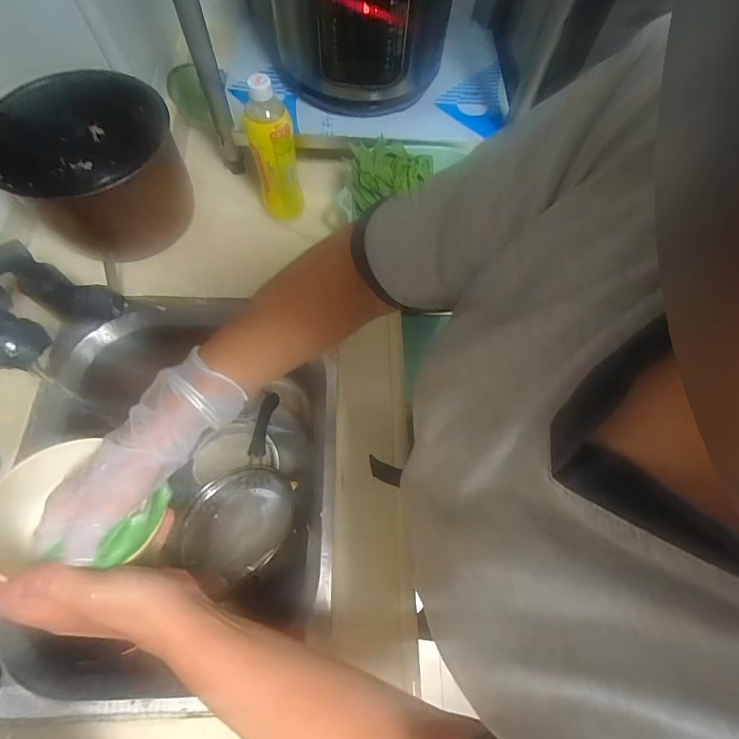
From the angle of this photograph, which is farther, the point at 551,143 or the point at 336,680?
the point at 336,680

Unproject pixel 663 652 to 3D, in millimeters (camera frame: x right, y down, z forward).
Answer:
(99, 94, 141)

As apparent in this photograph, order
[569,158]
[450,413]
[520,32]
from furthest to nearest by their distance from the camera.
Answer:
[520,32] > [450,413] > [569,158]

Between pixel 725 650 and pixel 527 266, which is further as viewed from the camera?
pixel 527 266

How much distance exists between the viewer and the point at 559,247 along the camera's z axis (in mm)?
184

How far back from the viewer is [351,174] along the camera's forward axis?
62.1cm

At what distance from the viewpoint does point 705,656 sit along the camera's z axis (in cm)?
13.1

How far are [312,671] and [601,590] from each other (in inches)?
8.70

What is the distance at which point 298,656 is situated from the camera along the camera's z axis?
0.302 meters

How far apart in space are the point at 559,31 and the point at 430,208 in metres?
0.478

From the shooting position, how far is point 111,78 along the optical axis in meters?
0.592

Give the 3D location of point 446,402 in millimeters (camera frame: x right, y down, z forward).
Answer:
(50, 21, 265)

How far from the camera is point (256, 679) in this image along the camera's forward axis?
287mm

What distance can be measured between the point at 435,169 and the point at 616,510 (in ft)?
2.089

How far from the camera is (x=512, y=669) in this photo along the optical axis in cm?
19.0

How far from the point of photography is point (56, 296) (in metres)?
0.547

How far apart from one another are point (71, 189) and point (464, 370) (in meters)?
0.761

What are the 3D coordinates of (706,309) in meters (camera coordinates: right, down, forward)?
(0.117, -0.021, 0.140)

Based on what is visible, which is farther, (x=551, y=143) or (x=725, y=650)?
(x=551, y=143)

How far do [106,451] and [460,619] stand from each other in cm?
26.1

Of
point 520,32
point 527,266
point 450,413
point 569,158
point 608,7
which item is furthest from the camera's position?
point 520,32

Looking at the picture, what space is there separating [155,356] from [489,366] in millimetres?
581

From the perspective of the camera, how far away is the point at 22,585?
27.1 cm
